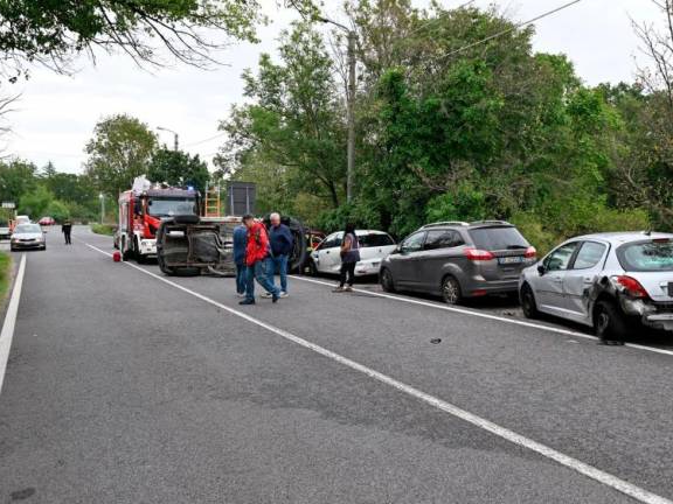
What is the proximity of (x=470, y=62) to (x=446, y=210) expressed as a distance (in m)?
4.77

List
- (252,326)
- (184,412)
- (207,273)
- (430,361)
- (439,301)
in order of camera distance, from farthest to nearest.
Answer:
1. (207,273)
2. (439,301)
3. (252,326)
4. (430,361)
5. (184,412)

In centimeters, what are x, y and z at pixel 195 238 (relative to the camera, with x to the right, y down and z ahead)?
(-428, -41, 2033)

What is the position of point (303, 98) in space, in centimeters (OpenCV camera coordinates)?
(-129, -599, 2574)

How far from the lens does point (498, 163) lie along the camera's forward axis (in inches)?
785

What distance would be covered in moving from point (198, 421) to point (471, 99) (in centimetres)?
1548

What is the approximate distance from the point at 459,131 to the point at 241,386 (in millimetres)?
14480

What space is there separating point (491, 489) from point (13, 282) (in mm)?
17377

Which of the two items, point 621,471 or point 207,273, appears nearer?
point 621,471

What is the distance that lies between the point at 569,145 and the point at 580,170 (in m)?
2.50

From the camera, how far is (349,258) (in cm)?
1505

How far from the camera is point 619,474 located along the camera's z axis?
389 cm

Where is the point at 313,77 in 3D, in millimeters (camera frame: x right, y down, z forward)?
(-869, -6761, 25513)

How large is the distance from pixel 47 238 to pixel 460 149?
46249mm

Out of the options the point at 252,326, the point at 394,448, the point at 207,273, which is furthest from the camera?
the point at 207,273

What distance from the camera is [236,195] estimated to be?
29.8 meters

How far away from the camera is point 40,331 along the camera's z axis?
1002 centimetres

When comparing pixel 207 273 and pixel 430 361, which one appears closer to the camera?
pixel 430 361

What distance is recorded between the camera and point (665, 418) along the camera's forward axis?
4983mm

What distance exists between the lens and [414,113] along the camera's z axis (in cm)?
1979

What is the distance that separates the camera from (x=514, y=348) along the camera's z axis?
314 inches

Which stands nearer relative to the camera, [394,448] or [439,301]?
[394,448]

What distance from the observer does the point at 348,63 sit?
76.1 feet
